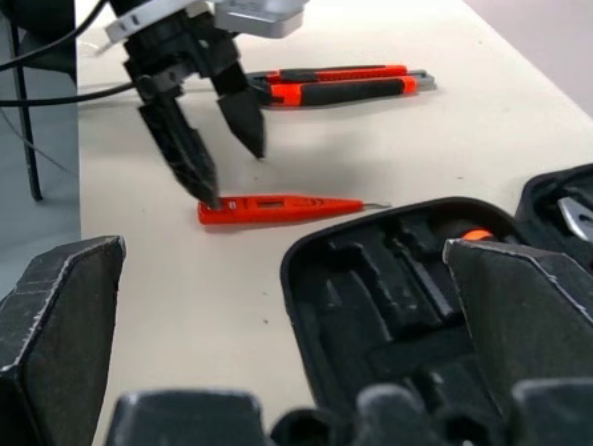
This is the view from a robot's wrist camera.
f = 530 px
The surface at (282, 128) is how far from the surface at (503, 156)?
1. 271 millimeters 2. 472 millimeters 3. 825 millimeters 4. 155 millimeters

4

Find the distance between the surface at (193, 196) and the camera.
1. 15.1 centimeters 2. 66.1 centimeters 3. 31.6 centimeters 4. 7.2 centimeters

3

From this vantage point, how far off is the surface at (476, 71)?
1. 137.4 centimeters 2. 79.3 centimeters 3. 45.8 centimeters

3

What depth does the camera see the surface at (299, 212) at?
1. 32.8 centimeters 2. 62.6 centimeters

1

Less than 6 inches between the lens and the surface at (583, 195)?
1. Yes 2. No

2

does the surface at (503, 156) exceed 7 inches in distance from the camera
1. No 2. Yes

2

